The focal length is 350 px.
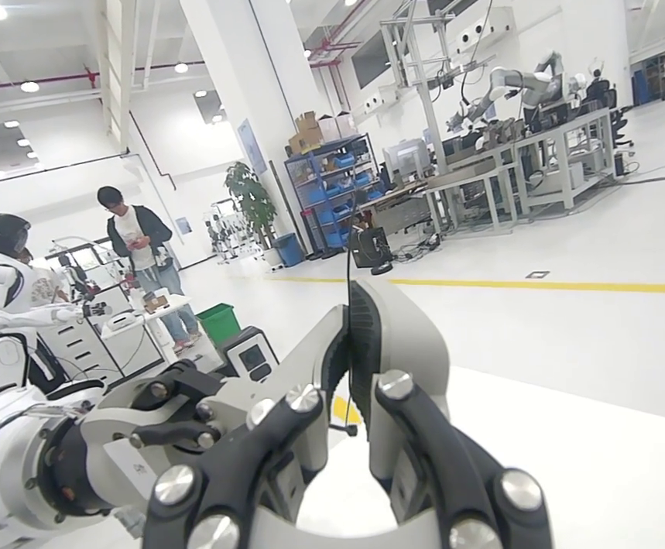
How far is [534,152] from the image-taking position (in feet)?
11.602

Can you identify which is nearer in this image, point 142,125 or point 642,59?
point 642,59

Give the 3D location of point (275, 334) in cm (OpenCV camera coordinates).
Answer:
(-47.5, 53.0, 297.1)

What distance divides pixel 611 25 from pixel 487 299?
17.170 ft

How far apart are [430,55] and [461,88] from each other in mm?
543

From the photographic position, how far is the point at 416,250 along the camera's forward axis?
12.575 feet

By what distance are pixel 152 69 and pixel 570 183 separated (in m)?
6.609

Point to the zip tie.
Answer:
(347, 260)

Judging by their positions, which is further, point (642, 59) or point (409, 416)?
point (642, 59)

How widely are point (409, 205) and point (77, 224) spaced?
541.6 centimetres

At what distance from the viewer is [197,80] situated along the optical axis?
6.464 m

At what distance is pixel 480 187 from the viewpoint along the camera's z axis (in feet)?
12.961

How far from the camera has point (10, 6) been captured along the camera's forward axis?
445.1cm

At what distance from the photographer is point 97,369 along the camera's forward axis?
300.7 cm

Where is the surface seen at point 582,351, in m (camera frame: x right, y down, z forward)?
(1.111, 0.348, 1.448)

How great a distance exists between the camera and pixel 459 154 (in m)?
3.941

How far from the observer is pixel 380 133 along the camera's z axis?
607.3cm

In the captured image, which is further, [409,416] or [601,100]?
[601,100]
